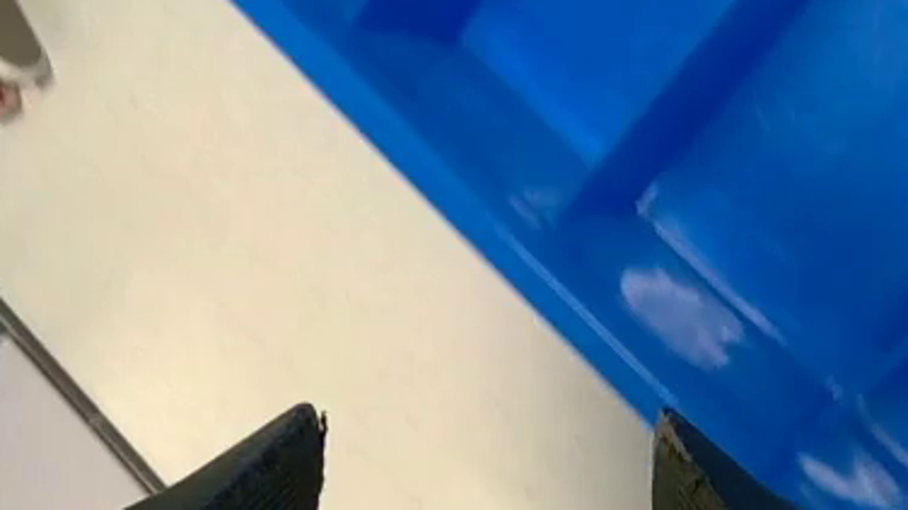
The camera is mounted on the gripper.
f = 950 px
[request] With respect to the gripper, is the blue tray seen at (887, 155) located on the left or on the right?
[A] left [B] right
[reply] B
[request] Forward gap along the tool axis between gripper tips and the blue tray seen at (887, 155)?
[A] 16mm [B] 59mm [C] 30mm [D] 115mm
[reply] D
